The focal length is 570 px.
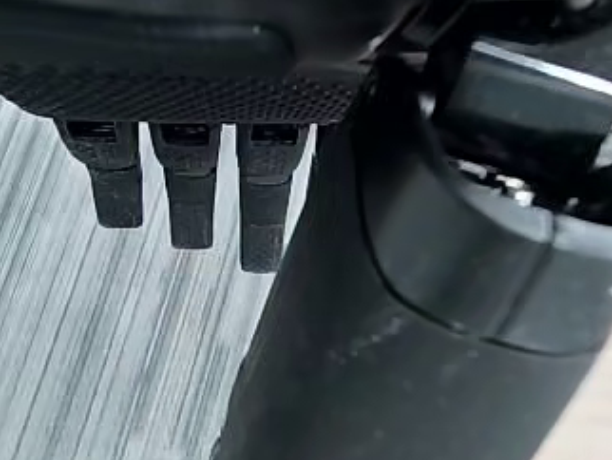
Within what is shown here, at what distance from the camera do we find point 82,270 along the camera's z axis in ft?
2.141

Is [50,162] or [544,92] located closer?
[544,92]

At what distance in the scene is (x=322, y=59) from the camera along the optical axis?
0.067 metres

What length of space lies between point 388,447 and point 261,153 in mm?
81

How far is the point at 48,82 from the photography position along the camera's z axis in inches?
3.01

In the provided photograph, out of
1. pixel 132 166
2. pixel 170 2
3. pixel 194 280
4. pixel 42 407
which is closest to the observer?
pixel 170 2

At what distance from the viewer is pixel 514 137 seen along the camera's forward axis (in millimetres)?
62

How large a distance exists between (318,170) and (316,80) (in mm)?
16

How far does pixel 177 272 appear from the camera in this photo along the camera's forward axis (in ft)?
2.389

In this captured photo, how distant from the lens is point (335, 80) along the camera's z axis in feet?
0.247

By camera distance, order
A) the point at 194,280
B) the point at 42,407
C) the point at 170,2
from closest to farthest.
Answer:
the point at 170,2 → the point at 42,407 → the point at 194,280

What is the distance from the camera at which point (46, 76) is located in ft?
0.244

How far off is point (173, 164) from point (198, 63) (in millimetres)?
82

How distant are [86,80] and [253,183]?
0.076m

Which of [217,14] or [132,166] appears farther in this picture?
[132,166]

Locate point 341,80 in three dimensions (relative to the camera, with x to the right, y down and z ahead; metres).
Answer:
(0.004, -0.019, 0.075)

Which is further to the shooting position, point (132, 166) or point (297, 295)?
point (132, 166)

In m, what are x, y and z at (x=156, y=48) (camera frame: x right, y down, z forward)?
(-0.016, -0.020, 0.062)

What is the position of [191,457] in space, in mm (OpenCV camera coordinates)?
(-145, 286, 715)

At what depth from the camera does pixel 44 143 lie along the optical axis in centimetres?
64.1

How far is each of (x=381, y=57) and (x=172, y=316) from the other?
0.689 m

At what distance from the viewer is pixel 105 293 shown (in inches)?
26.26
